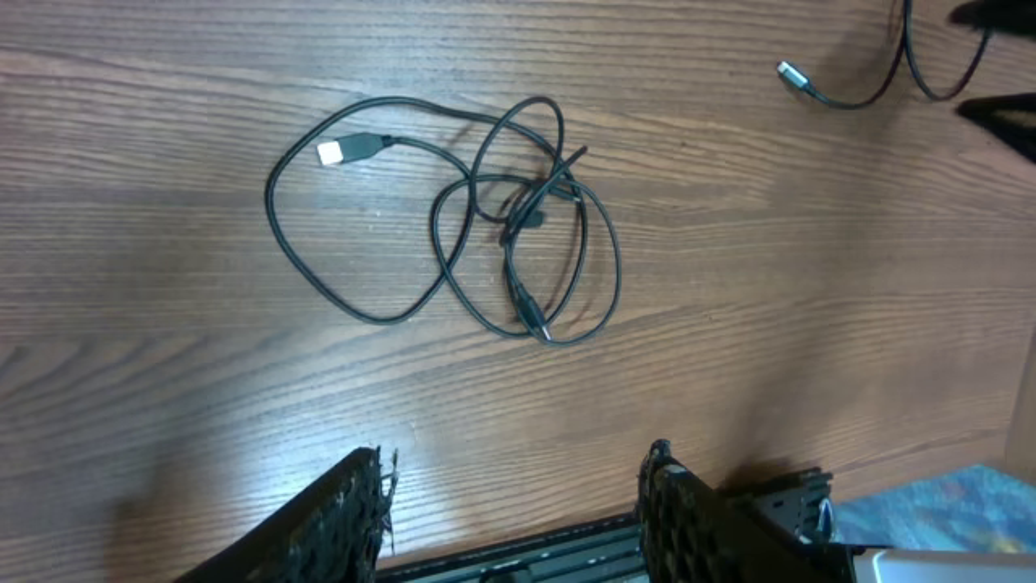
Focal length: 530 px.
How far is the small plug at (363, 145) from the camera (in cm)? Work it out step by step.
Physical size ~ 4.5 cm
Opposite edges: (320, 156), (389, 139)
Size in pixels = sqrt((389 - 320)**2 + (156 - 139)**2) = 71 px
Depth = focal length * physical size / size in pixels = 530 * 4.5 / 71 = 33.6 cm
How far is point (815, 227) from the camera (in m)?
0.530
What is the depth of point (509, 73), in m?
0.378
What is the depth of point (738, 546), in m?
0.062
